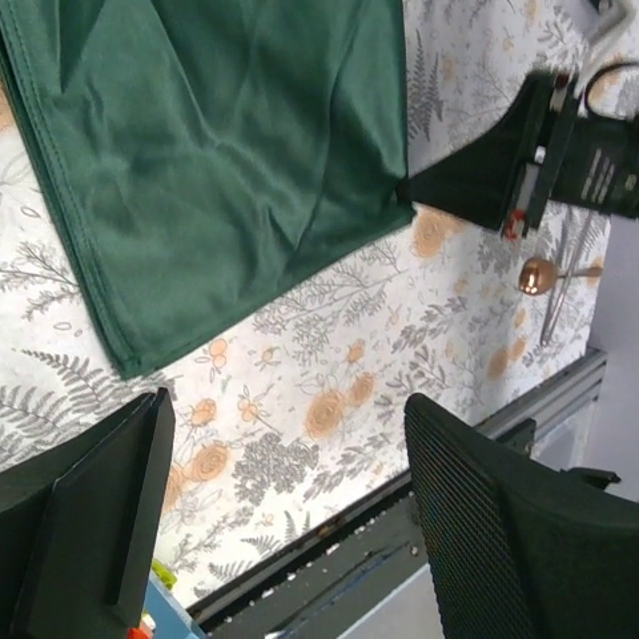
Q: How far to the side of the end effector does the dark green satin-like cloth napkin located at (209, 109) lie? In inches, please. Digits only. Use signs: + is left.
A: 1.7
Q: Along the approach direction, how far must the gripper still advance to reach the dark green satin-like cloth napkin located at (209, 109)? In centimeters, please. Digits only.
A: 20.4
